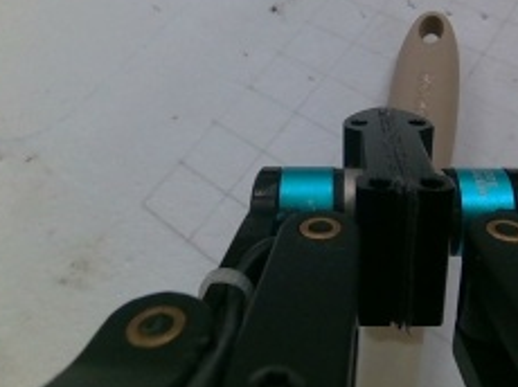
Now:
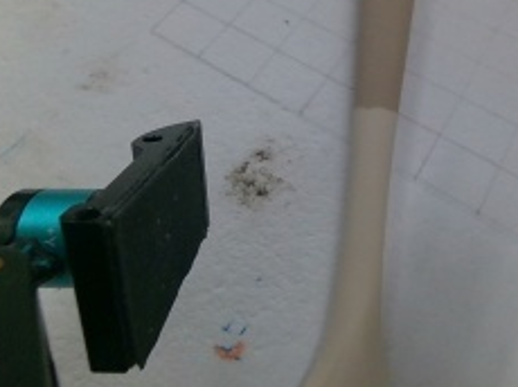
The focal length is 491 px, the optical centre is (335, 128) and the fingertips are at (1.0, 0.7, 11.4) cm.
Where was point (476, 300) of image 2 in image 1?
out of view
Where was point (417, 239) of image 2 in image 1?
out of view
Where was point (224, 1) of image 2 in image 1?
[225, 160]
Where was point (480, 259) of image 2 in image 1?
out of view
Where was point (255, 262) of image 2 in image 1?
out of view
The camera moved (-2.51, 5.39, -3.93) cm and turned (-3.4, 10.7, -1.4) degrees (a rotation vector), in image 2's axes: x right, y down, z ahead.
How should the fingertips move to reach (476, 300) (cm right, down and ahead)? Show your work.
In image 1: out of view, so can't triangulate
Estimated depth ≈ 15.2 cm
Right of the camera = (x − centre x) × depth / focal length = (476 − 335) × 15.2 / 491 = 4.4 cm
Down from the camera = (y − centre y) × depth / focal length = (300 − 128) × 15.2 / 491 = 5.3 cm
From the fingertips = (right, down, depth) − fingertips = (4.4, 5.3, 15.2) − (1.0, 0.7, 11.4) = (3.4, 4.6, 3.8) cm
Between the fingers? no
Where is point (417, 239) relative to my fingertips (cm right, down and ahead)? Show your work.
In image 1: out of view, so can't triangulate
Estimated depth ≈ 16.0 cm
Right of the camera = (x − centre x) × depth / focal length = (417 − 335) × 16.0 / 491 = 2.7 cm
Down from the camera = (y − centre y) × depth / focal length = (239 − 128) × 16.0 / 491 = 3.6 cm
From the fingertips = (right, down, depth) − fingertips = (2.7, 3.6, 16.0) − (1.0, 0.7, 11.4) = (1.7, 2.9, 4.6) cm
Between the fingers? no
